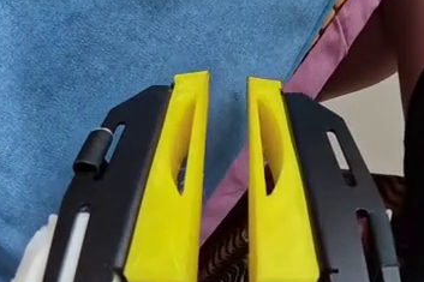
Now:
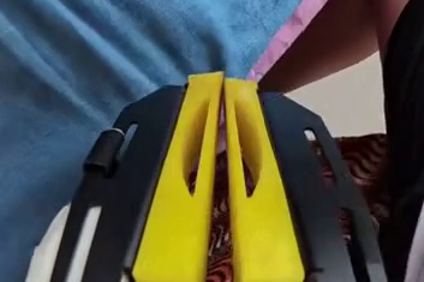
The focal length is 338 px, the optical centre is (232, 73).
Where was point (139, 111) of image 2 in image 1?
on the gripper
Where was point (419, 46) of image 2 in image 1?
out of view
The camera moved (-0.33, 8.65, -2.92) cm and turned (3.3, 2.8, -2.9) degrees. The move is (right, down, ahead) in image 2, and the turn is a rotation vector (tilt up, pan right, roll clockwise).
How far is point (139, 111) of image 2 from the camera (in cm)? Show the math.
In image 1: it moves with the camera, so can't triangulate
Depth by eye ≈ 10.2 cm
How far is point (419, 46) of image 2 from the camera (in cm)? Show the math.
In image 1: out of view, so can't triangulate
Depth by eye ≈ 30.2 cm
